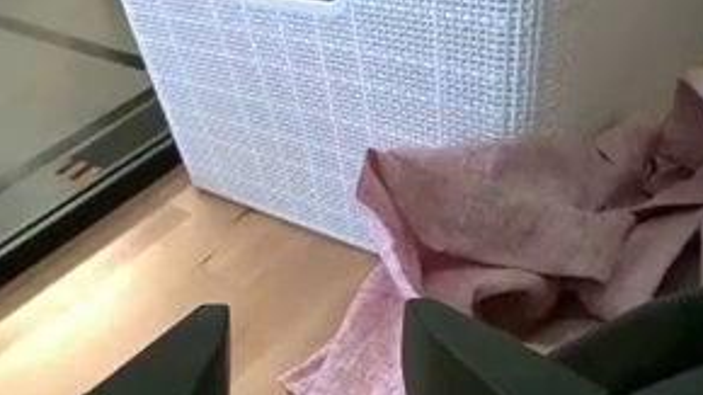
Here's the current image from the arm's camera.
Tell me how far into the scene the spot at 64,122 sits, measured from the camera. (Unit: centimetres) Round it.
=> Looks like 268 centimetres.
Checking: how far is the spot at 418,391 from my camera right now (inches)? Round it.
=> The camera is 4 inches from the spot at 418,391.
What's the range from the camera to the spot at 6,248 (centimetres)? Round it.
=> Around 51 centimetres.
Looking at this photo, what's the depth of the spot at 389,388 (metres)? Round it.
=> About 0.30 metres.
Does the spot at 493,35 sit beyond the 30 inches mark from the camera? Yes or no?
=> no
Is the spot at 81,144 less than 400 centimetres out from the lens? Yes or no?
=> yes
